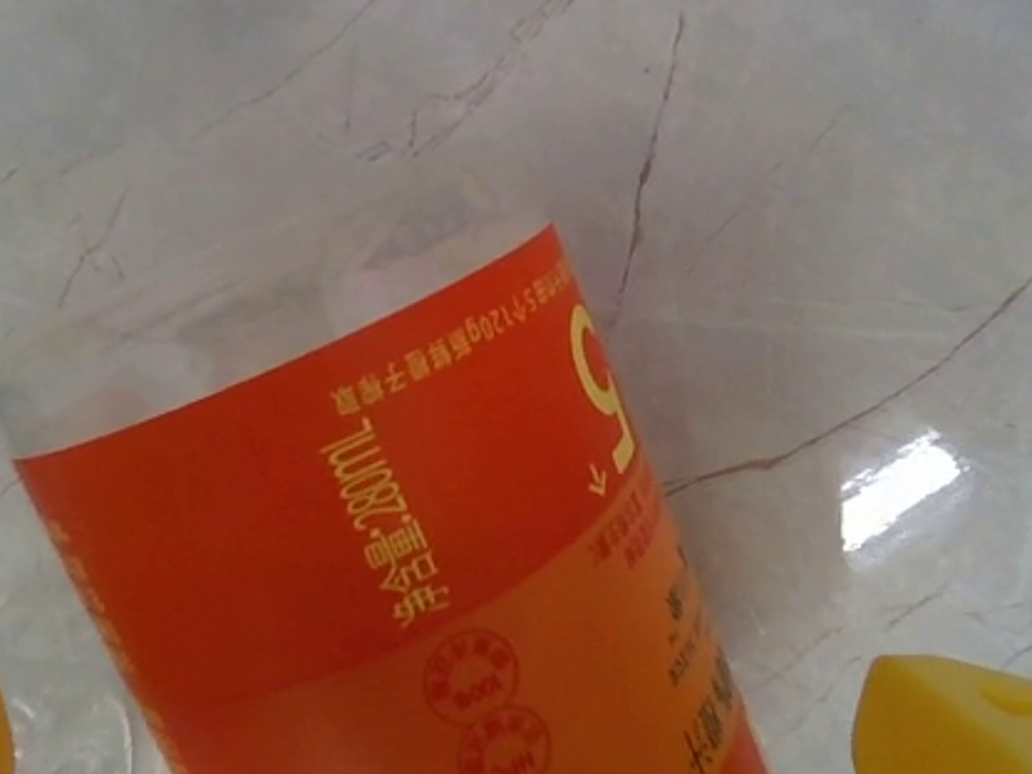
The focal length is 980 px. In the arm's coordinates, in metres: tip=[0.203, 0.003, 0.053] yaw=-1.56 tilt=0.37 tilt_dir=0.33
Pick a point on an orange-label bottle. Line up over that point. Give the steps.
Orange-label bottle: pixel (403, 589)
Going straight down, the gripper lands at: (428, 710)
Error right in the image ≈ -0.001 m
Error up in the image ≈ 0.017 m
Image right, in the arm's axes = (cos(yaw), sin(yaw)) = (cos(-1.56), sin(-1.56)) = (0.011, -1.000)
Image up, in the arm's axes = (-sin(yaw), cos(yaw)) = (1.000, 0.011)
Move = error right × image right + error up × image up = -0.001 × (0.011, -1.000) + 0.017 × (1.000, 0.011) = (0.017, 0.001) m
Goal = tip + move = (0.203, 0.003) + (0.017, 0.001) = (0.220, 0.004) m
Distance to move = √(0.017² + 0.001²) = 0.017 m
Lined up before moving (within 0.02 m)? 0.017 < 0.02, so yes
